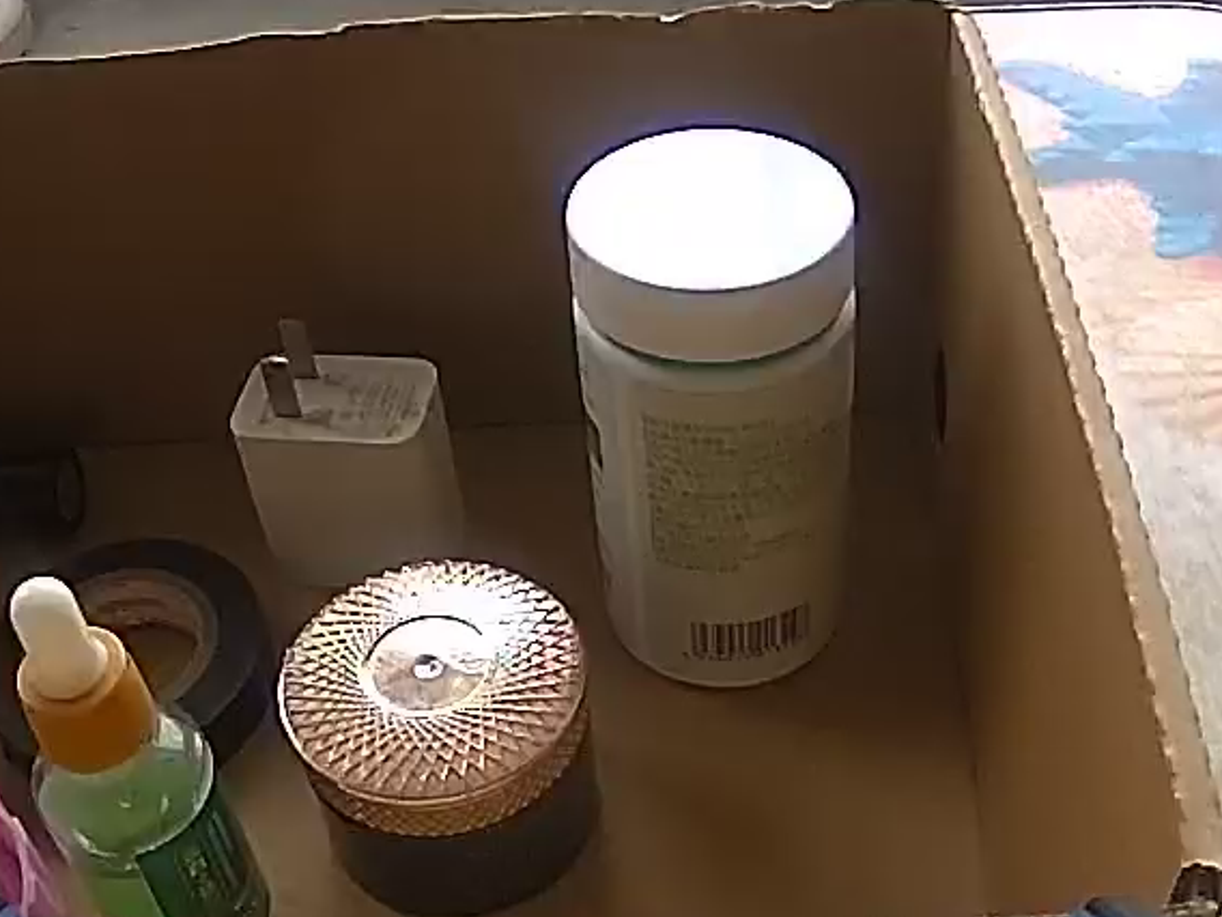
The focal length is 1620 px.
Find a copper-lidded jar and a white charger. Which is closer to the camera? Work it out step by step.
Copper-lidded jar: at (446, 735), depth: about 29.6 cm
White charger: at (343, 455), depth: about 34.5 cm
Comparison: 29.6 < 34.5
Answer: copper-lidded jar
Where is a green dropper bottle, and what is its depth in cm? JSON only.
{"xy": [134, 778], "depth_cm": 27.2}
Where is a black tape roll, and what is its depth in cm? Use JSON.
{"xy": [177, 616], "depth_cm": 36.6}
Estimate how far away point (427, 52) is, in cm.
34.8
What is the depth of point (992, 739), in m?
0.31
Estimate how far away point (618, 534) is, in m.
0.34
